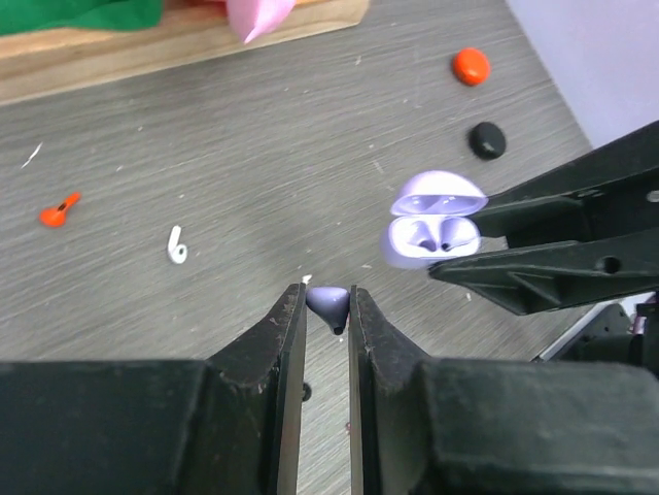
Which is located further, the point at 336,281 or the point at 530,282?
the point at 336,281

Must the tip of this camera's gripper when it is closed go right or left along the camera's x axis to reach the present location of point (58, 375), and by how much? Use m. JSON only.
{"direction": "left", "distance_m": 0.021}

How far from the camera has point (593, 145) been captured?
611 mm

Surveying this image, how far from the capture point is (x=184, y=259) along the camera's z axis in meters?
0.331

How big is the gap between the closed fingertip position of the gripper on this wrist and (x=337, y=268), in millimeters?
236

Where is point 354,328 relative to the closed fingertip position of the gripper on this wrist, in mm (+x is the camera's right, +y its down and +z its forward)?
(8, 3, -48)

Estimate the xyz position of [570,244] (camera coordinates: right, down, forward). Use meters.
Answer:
(0.115, -0.002, 0.190)

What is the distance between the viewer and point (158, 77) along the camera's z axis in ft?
1.211

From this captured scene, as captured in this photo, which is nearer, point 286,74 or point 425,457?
point 425,457

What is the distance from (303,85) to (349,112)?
58 mm

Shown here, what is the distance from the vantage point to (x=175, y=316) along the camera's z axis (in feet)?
1.047

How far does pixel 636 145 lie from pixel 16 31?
42.6 cm

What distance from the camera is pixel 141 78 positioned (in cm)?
36.3

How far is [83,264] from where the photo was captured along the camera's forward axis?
305 mm

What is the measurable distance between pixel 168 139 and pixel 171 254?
10.7 centimetres

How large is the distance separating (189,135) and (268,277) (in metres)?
0.148

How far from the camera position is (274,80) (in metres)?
0.418

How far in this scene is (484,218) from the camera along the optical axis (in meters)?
0.207

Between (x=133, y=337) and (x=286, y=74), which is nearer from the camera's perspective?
(x=133, y=337)

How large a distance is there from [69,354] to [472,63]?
540mm

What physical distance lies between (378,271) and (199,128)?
0.217 metres

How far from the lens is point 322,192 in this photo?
1.321 feet

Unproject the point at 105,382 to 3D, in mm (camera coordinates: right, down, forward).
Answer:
(-19, 11, 33)

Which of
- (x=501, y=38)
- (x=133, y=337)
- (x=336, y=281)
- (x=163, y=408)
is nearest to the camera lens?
(x=163, y=408)

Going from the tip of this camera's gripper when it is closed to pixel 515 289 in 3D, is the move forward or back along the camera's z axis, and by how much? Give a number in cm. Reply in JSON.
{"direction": "forward", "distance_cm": 8.0}

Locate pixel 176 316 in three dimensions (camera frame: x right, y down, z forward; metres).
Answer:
(-0.122, 0.053, 0.319)

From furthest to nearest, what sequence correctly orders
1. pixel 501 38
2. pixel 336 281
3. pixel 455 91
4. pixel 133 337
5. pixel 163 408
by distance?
1. pixel 501 38
2. pixel 455 91
3. pixel 336 281
4. pixel 133 337
5. pixel 163 408
